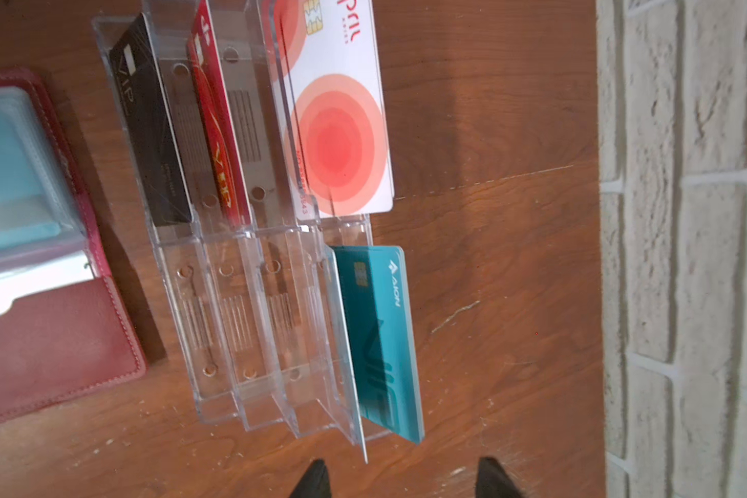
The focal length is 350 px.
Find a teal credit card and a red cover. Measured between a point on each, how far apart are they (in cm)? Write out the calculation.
Teal credit card: pixel (370, 266), depth ~ 15.4 cm
Red cover: pixel (25, 360), depth ~ 18.3 cm
Difference in the image plane ~ 19.1 cm
Depth difference = 18.3 - 15.4 = 2.9 cm
Total distance = sqrt(difference in the image plane**2 + depth difference**2) = sqrt(19.1**2 + 2.9**2) = 19.3 cm
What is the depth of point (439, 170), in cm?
27.3
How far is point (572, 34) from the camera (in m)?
0.306
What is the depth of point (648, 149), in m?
0.310
